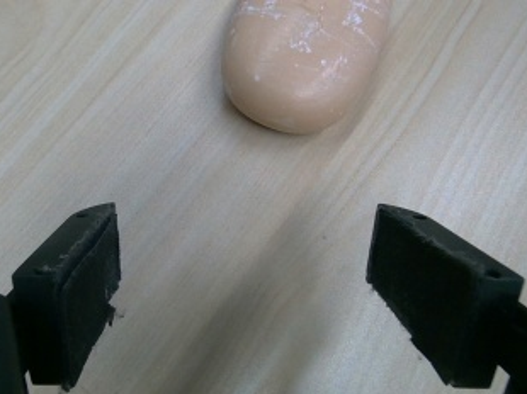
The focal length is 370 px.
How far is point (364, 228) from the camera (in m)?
0.14
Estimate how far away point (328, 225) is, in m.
0.14
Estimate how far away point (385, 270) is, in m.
0.09
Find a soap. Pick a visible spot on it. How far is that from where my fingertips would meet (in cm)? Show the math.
Where the fingertips would meet: pixel (244, 228), depth ~ 11.4 cm
Soap: pixel (303, 45), depth ~ 12.9 cm
Forward = object depth - fingertip depth = 12.9 - 11.4 = 1.5 cm
Right of the fingertips ~ 2.2 cm
Down from the fingertips ~ -6.3 cm
Total distance = sqrt(forward**2 + right**2 + down**2) = sqrt(1.5**2 + 2.2**2 + (-6.3)**2) = 6.8 cm
